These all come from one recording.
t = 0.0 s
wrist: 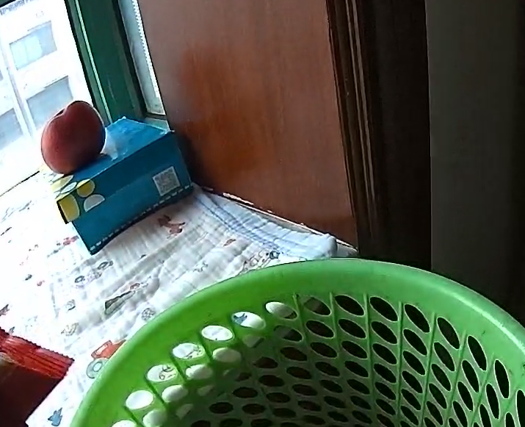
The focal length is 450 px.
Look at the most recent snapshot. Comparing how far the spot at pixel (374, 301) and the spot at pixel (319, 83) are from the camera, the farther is the spot at pixel (319, 83).
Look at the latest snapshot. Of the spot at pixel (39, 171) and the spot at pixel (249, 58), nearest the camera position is the spot at pixel (249, 58).
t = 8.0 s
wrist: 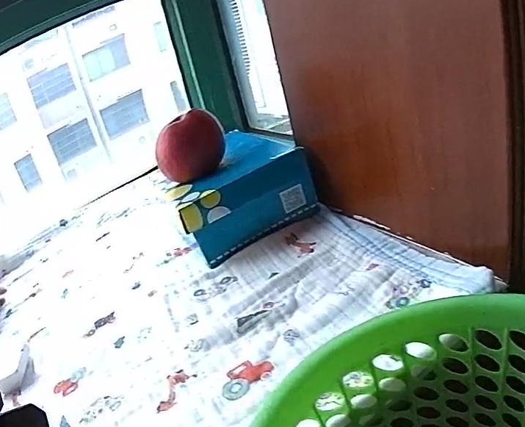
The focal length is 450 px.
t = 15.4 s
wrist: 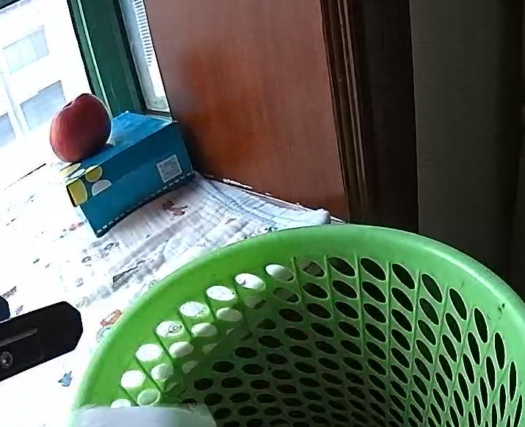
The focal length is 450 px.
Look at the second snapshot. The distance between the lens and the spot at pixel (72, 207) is 0.899 metres.
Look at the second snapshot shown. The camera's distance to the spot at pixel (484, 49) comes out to 0.274 metres.
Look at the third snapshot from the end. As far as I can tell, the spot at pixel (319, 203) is 0.397 metres from the camera.
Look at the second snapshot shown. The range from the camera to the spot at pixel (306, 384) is 0.243 metres.
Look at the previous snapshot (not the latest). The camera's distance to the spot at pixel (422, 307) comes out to 0.264 metres.
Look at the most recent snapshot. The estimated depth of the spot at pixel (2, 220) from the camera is 0.774 metres.
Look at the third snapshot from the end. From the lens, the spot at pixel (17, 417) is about 0.153 metres away.
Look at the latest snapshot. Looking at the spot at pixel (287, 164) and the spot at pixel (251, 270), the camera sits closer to the spot at pixel (251, 270).
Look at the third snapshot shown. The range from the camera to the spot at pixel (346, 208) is 0.409 metres.
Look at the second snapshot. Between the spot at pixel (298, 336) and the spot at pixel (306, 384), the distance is 0.112 metres.
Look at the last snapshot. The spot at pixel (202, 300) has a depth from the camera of 0.321 metres.
